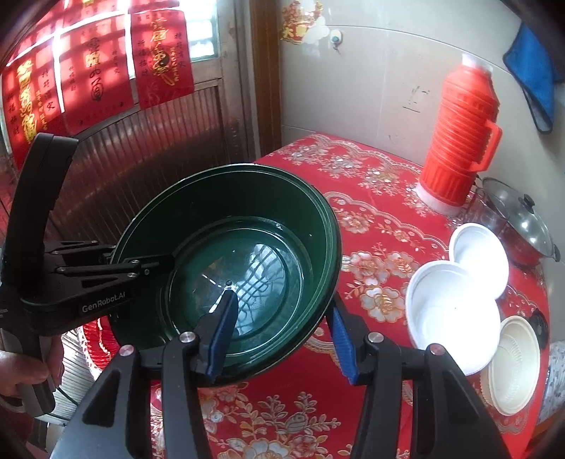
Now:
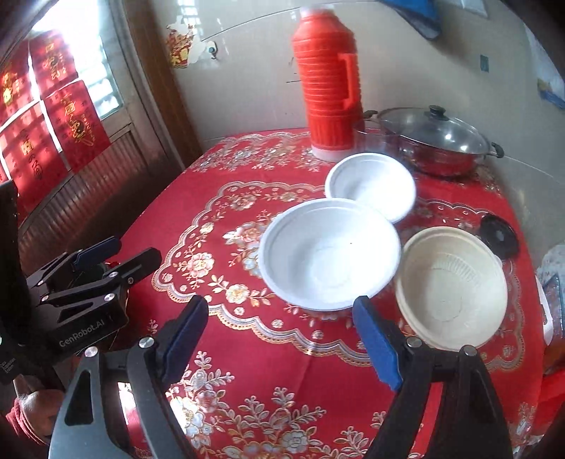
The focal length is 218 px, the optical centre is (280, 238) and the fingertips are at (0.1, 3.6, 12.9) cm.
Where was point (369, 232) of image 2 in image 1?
[479, 307]
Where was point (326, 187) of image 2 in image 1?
[450, 248]
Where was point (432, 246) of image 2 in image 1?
[507, 330]
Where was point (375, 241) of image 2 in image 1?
[478, 315]
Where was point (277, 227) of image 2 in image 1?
[418, 279]
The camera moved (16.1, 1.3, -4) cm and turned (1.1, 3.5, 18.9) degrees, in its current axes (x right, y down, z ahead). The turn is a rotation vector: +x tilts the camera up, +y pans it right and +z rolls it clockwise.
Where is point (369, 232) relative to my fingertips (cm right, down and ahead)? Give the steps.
Same point in image 1: (479, 307)
Lens distortion: too large to triangulate
Depth ≈ 25.3 cm
Right of the camera ≈ 11.0 cm
Down from the camera ≈ -0.8 cm
From the fingertips = (right, down, depth) - fingertips = (11.0, -0.8, 25.3) - (0.1, 3.6, 12.9) = (10.9, -4.4, 12.4) cm
Between the fingers? no
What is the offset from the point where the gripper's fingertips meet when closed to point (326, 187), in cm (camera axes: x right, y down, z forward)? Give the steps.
Same point in image 1: (450, 248)
Lens distortion: too large to triangulate
Depth ≈ 30.4 cm
Right of the camera ≈ 6.6 cm
Down from the camera ≈ -7.5 cm
From the fingertips = (right, down, depth) - fingertips = (6.6, -7.5, 30.4) - (0.1, 3.6, 12.9) = (6.5, -11.1, 17.5) cm
Between the fingers? no
